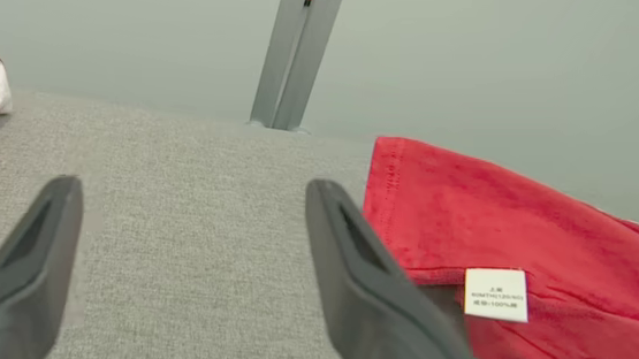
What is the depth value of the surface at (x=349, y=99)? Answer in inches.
32.5 inches
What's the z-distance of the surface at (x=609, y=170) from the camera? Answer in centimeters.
98.6 centimeters
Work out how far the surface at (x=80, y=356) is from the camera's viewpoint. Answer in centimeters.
22.1 centimeters
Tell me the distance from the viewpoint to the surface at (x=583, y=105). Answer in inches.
35.9 inches
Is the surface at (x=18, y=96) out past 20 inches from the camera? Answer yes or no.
no
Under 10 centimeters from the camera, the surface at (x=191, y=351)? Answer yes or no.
no
